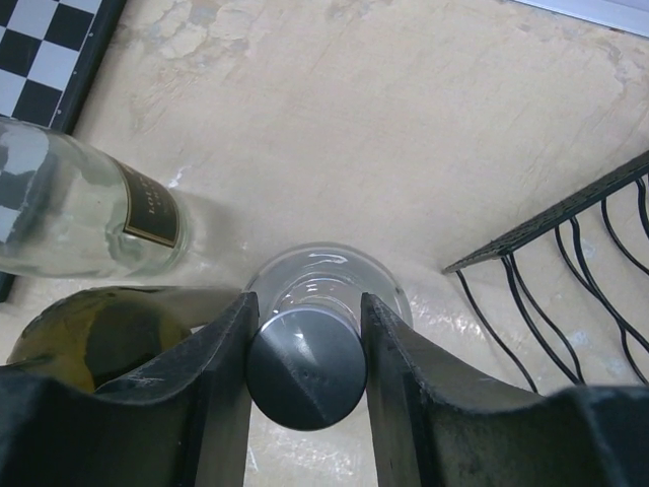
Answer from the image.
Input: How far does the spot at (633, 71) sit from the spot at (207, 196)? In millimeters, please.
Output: 362
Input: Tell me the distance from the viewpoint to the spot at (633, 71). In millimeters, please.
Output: 360
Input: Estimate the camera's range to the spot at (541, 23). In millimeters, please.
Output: 368
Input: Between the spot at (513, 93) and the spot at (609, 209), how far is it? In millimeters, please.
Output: 119
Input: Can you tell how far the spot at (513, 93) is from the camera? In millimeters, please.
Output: 363
